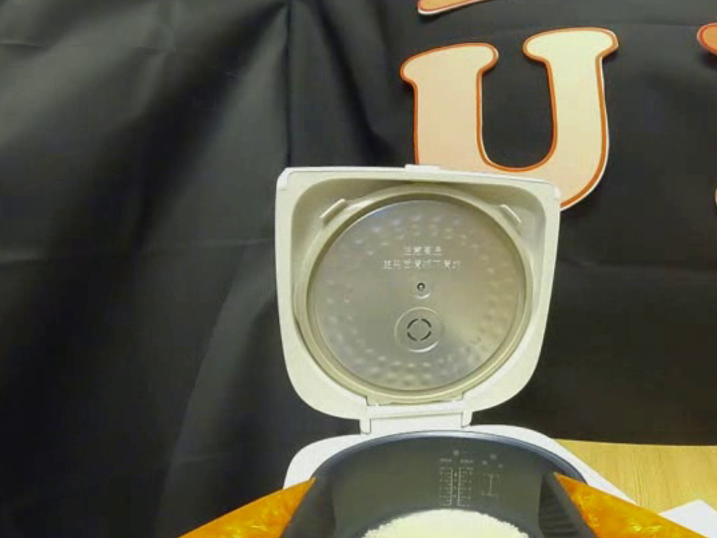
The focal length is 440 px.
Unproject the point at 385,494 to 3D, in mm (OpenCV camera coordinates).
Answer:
(17, 225, 329)

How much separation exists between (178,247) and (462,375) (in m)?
0.51

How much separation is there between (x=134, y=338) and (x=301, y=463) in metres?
0.42

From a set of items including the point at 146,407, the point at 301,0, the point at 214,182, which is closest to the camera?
the point at 146,407

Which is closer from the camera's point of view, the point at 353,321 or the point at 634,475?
the point at 353,321

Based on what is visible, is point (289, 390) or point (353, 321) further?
point (289, 390)

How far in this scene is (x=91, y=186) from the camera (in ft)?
1.74

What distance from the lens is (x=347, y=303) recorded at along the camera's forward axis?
347 mm

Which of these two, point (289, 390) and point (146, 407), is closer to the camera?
point (146, 407)

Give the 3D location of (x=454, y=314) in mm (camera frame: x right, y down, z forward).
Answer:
(81, 43, 352)

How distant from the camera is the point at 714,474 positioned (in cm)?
35.2

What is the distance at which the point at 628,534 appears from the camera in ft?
0.25

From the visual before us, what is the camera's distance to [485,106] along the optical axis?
0.54 metres

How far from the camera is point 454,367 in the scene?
0.36 metres

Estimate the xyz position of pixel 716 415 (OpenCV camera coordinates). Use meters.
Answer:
(0.495, 0.229, 0.407)

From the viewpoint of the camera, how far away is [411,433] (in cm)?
34.4

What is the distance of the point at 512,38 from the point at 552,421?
0.65 metres

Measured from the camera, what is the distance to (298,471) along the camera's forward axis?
28.6 centimetres

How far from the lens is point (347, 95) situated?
78.1 centimetres

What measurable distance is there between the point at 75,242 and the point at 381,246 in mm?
464

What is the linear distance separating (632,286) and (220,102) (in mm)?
755

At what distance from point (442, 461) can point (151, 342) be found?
484 mm

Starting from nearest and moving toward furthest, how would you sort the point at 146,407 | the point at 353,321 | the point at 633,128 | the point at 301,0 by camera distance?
the point at 353,321 → the point at 633,128 → the point at 146,407 → the point at 301,0
